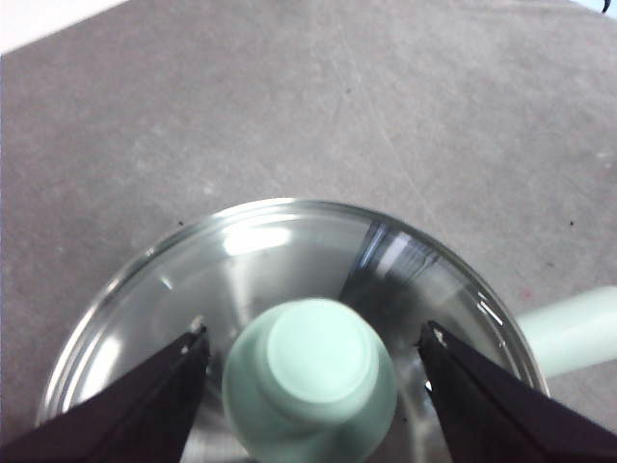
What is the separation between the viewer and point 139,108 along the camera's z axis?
16.29 inches

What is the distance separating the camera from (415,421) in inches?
5.84

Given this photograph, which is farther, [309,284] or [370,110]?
[370,110]

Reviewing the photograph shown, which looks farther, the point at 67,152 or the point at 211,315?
the point at 67,152

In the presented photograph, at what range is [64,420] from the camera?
0.254 feet

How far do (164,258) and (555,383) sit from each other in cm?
27.4

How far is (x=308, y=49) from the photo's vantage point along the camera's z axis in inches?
19.18

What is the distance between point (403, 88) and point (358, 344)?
1.326ft

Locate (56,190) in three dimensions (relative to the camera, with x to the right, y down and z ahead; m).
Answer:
(-0.209, -0.033, 0.354)

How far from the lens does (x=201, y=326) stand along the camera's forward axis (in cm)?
13.1

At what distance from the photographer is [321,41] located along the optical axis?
498mm

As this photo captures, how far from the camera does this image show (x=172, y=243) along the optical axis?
0.548 feet

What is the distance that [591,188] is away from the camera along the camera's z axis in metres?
0.40

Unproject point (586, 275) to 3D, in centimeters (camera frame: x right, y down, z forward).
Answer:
(21.4, 3.4, 34.8)

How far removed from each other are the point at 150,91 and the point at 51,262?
19.6 centimetres

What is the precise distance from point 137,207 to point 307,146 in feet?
0.51

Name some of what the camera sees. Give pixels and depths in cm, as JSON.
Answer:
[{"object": "knob", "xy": [314, 375], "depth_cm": 10.4}, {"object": "lid", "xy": [280, 251], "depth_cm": 17.8}]
